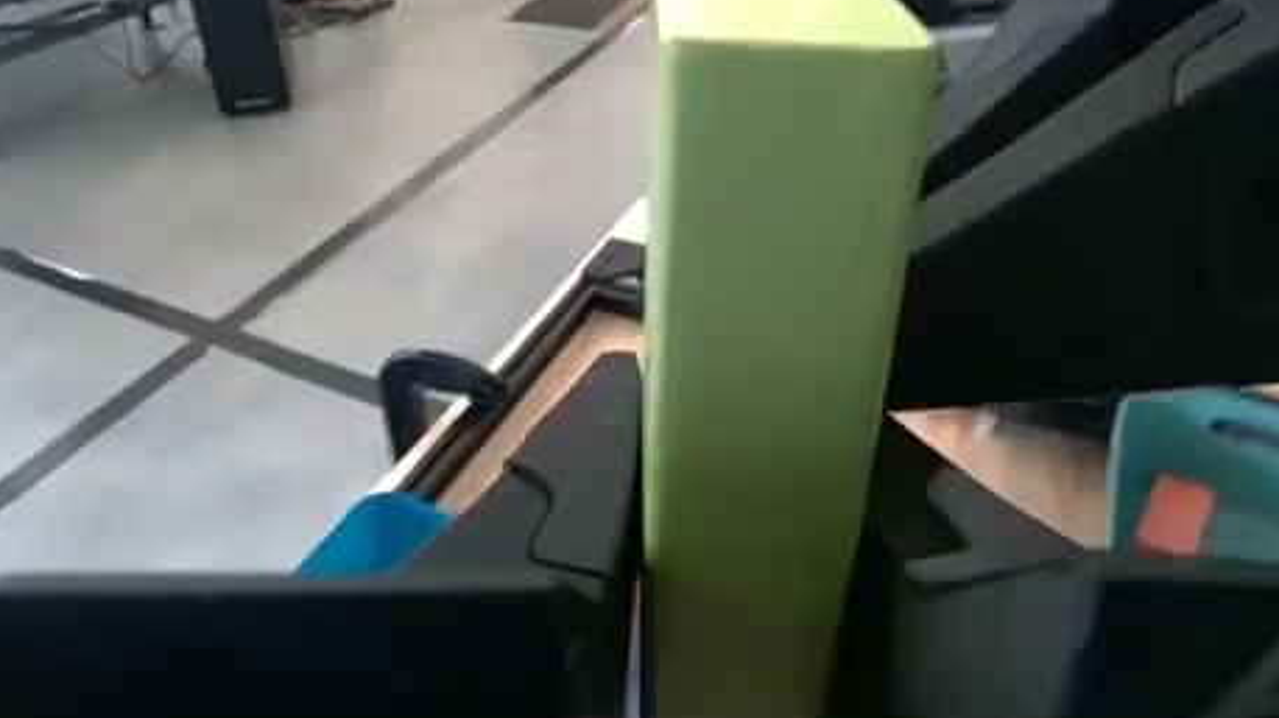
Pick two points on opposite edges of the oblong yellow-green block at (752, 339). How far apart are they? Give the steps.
True size ≈ 1.6 cm
Opposite edges: (648, 337), (888, 343)
Size in pixels = √((888 - 648)² + (343 - 337)²) = 240 px
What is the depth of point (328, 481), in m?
1.735
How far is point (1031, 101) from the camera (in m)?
0.103
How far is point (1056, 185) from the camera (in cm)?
7.4
